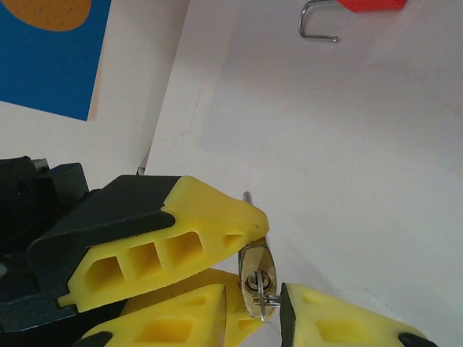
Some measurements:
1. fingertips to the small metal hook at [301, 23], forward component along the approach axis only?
24.1 cm
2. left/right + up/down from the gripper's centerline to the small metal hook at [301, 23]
right: 4.2 cm; up: 8.1 cm
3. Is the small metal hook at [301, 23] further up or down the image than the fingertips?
up
